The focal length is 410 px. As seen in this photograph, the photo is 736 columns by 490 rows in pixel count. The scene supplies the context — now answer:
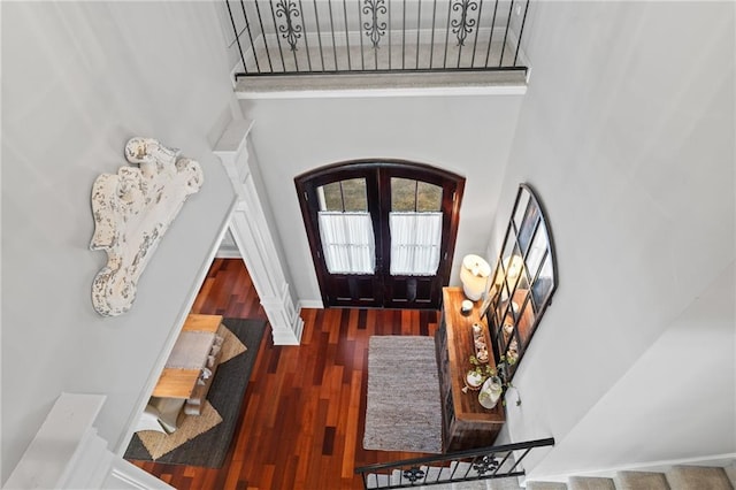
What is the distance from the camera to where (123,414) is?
7.65 feet

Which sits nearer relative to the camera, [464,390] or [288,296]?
[464,390]

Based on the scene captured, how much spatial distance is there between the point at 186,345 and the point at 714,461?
5011 millimetres

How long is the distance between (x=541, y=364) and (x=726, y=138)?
80.9 inches

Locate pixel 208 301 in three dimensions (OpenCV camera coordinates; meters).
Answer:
(-2.33, 0.83, 6.07)

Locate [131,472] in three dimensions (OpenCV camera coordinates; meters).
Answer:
(-1.30, 1.25, 2.28)

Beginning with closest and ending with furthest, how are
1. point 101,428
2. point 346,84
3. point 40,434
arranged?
1. point 40,434
2. point 101,428
3. point 346,84

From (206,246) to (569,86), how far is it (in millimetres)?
2755

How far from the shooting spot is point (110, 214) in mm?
2080

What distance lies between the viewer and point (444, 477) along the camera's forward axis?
13.3ft

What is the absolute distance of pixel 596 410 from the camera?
7.59 ft

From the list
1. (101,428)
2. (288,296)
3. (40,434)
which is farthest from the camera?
(288,296)

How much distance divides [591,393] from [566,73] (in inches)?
77.5

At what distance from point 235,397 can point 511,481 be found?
10.4 ft

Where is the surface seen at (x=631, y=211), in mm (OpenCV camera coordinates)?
(1238, -159, 1942)

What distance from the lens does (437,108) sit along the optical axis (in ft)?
11.9

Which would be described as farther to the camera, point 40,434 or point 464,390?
point 464,390

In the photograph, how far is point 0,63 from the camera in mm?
1579

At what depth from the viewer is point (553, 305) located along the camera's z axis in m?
2.82

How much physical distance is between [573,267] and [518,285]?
3.10ft

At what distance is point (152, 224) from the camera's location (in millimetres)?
2381

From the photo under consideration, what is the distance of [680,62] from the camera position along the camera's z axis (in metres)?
1.63

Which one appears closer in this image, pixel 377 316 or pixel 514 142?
pixel 514 142
